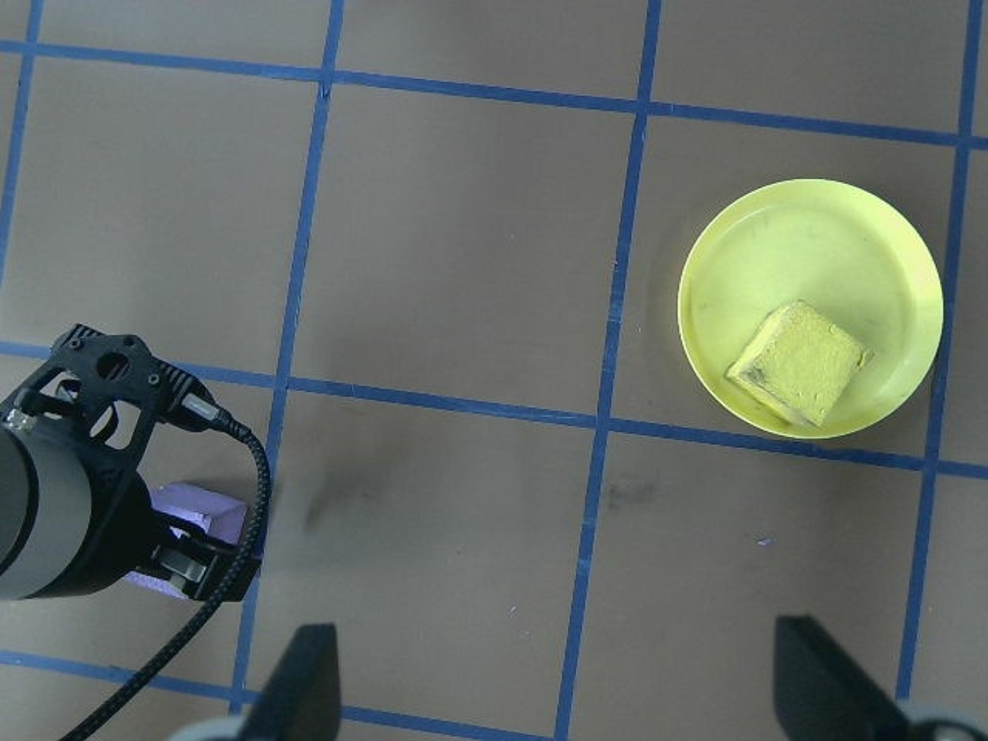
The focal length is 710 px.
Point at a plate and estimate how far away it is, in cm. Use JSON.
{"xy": [822, 243], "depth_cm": 51.7}
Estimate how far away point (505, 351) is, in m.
0.530
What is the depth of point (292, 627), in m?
0.534
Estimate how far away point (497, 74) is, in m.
0.535
